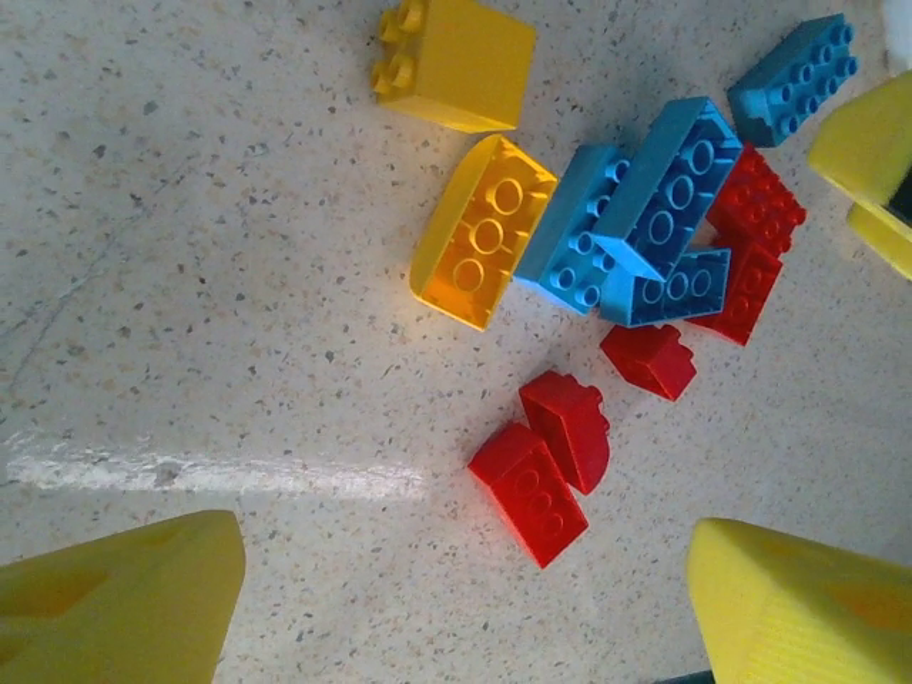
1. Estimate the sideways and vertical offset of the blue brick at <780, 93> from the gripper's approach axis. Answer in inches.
5.6 inches right, 2.4 inches up
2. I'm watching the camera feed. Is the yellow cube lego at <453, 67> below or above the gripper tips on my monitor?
above
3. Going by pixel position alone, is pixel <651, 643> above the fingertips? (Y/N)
N
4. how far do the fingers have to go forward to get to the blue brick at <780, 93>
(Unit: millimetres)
about 210 millimetres
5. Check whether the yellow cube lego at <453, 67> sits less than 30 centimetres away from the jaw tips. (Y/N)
Y
